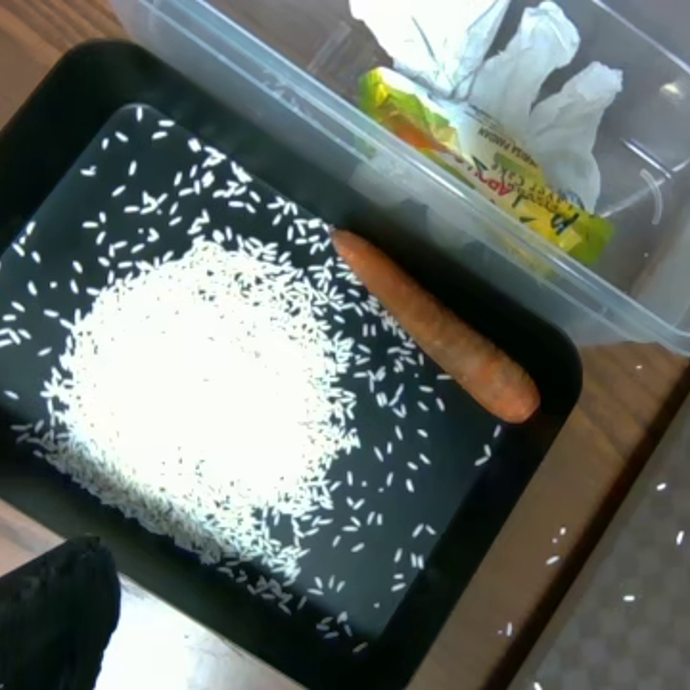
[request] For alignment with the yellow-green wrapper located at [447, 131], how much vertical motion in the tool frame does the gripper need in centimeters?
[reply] up: 3.7 cm
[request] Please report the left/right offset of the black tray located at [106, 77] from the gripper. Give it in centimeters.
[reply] left: 13.7 cm
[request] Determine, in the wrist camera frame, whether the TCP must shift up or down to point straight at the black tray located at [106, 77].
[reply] up
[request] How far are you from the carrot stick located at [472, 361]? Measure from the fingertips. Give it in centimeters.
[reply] 20.1 cm
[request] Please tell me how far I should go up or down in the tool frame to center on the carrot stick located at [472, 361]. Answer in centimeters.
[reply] down: 6.2 cm
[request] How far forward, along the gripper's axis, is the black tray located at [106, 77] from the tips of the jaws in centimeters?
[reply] 24.1 cm
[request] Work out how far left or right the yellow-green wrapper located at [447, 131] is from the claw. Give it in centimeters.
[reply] right: 1.9 cm
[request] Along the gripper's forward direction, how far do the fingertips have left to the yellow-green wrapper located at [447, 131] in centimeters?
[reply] 21.3 cm
